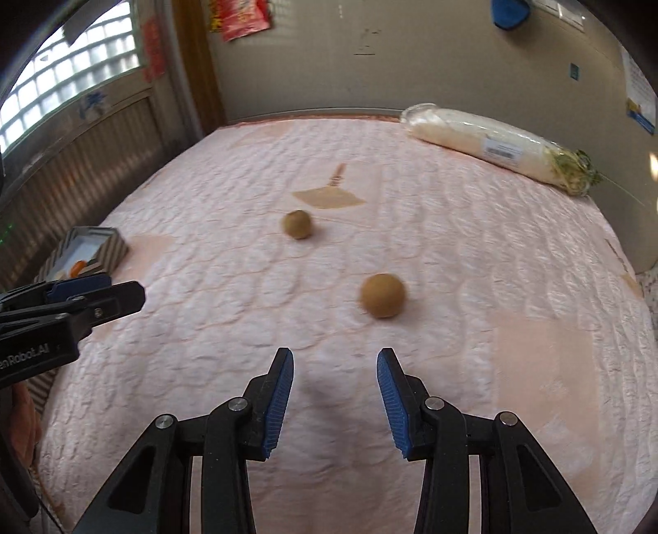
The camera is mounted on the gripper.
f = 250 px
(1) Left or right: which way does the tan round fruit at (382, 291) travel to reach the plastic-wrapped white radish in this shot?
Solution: right
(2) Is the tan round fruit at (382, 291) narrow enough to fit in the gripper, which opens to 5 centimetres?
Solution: yes
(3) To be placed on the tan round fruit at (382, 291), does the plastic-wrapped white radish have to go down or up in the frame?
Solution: down
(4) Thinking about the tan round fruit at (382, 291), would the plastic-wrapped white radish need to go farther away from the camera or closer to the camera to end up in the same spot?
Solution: closer
